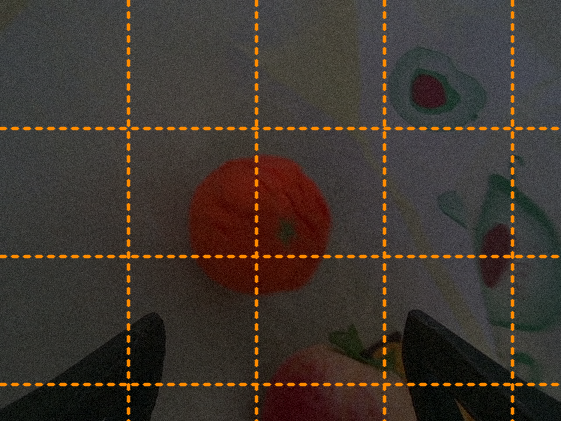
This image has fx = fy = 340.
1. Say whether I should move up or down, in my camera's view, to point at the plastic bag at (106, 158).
Up
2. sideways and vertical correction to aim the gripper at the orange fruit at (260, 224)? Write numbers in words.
Left: one centimetre, then up: one centimetre
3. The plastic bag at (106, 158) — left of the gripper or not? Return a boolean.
True
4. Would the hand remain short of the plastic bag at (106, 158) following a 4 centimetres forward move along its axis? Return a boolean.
True
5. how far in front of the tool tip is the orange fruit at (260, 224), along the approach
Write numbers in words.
Five centimetres
